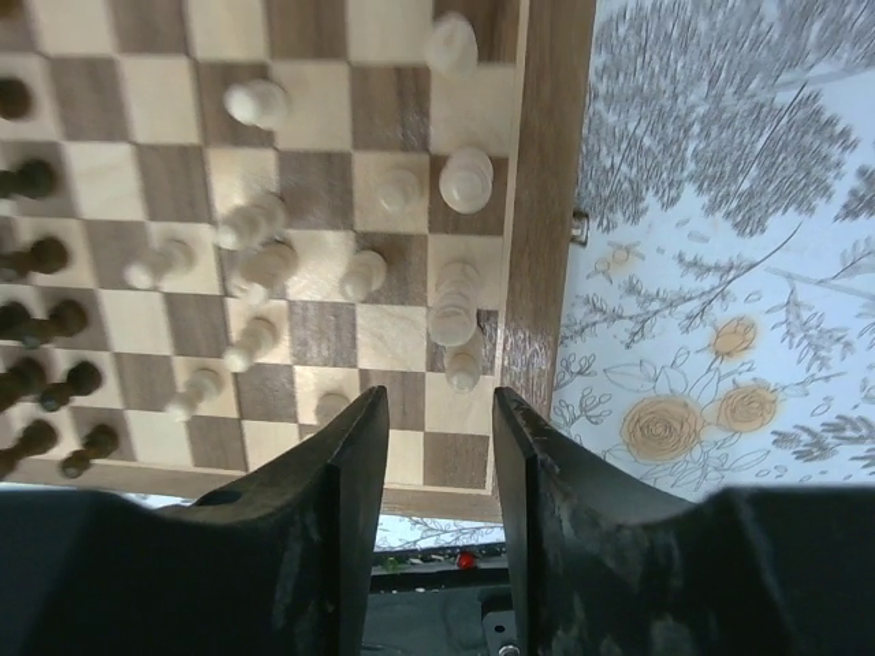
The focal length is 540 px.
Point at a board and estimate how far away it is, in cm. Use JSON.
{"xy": [129, 78], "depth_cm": 19.9}
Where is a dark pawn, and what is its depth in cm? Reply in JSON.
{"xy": [84, 379], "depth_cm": 24.4}
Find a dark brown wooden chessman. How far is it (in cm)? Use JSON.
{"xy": [37, 438], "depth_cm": 25.8}
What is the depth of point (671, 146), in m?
0.22
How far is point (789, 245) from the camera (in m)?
0.23
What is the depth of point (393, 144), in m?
0.20
